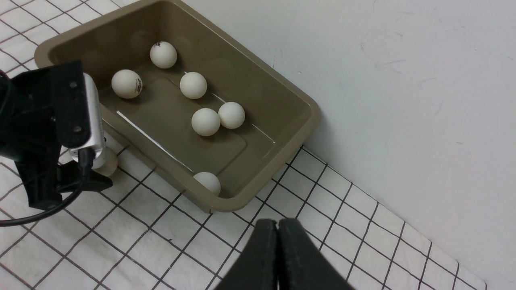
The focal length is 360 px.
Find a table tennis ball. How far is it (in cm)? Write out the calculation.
Pixel: (126, 81)
Opposite edges: (126, 69), (126, 98)
Size in the image = 98 - 69 = 29 px
True size ≈ 4.0 cm
Distance from the camera = focal length * true size / size in the image = 360 * 4.0 / 29 = 49.7 cm
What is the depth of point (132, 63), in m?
0.548
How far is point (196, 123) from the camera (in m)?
0.507
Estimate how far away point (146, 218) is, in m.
0.438
